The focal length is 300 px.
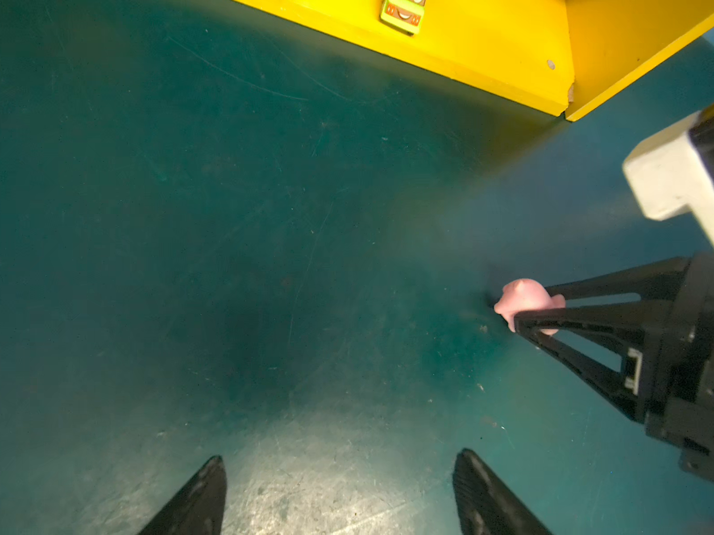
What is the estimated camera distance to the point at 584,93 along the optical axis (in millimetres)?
296

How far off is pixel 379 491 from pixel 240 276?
14.4 cm

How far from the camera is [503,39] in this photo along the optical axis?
280mm

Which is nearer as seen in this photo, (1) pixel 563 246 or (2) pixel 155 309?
(2) pixel 155 309

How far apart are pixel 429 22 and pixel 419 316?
0.211 meters

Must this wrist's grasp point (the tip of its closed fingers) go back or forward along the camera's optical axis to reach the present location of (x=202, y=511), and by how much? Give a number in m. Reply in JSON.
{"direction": "back", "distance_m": 0.022}

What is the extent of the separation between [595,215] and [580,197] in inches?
0.88

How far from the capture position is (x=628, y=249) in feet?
1.018

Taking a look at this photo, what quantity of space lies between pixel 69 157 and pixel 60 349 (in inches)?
3.56

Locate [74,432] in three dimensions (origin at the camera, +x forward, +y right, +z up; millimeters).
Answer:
(123, -130, -70)

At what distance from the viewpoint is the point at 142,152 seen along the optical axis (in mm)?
162

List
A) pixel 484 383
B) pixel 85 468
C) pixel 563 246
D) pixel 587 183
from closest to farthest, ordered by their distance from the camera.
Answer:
pixel 85 468
pixel 484 383
pixel 563 246
pixel 587 183

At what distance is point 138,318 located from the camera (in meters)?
0.143

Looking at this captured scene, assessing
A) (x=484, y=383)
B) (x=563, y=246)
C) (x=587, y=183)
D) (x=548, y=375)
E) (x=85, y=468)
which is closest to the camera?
(x=85, y=468)

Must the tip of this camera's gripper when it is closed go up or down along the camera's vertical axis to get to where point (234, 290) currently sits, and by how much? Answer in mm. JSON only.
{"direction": "up", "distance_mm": 46}

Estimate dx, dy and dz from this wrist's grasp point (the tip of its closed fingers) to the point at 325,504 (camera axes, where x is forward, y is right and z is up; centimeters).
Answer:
(6.8, -1.1, -6.5)

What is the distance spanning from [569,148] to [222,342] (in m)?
0.343

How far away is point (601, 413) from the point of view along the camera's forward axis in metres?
0.252

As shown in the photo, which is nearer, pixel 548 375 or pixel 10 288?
pixel 10 288

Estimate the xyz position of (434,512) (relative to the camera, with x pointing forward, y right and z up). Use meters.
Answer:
(0.180, 0.048, -0.143)

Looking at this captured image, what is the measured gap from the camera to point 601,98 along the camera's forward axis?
0.289m

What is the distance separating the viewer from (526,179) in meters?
0.275

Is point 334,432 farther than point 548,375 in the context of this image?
No

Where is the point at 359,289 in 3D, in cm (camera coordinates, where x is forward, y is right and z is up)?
(19.3, 0.1, -1.4)

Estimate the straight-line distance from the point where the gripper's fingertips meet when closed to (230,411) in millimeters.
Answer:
86

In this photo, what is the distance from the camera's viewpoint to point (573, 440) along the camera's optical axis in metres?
0.235

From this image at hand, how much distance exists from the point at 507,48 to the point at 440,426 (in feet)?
0.959
